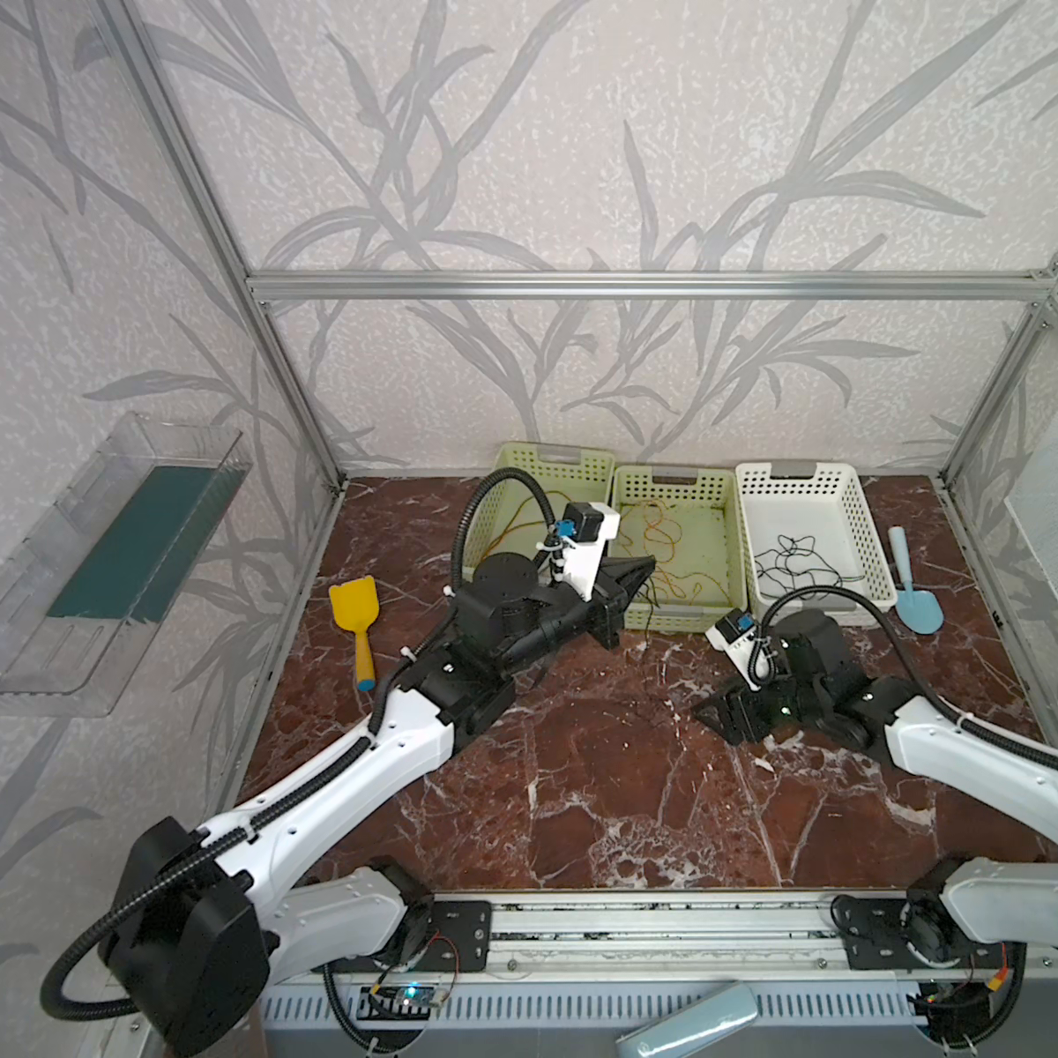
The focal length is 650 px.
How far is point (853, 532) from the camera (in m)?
1.12
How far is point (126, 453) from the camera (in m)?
0.76
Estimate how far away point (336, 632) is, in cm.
101.5
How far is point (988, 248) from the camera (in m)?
0.95
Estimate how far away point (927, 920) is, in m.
0.65
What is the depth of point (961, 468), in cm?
123.8
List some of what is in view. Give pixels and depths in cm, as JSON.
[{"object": "yellow plastic scoop", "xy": [356, 602], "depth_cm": 104.2}]
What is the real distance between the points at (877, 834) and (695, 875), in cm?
24.3
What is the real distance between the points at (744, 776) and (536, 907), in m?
0.31
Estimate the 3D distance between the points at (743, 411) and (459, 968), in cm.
93.4
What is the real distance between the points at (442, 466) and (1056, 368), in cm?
106.5
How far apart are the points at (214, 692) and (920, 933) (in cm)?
94.2
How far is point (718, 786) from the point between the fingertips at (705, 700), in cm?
12.3
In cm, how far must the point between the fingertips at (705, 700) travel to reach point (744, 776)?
12.6
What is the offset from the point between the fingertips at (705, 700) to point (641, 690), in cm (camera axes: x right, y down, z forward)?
-8.0, 1.3, 10.5
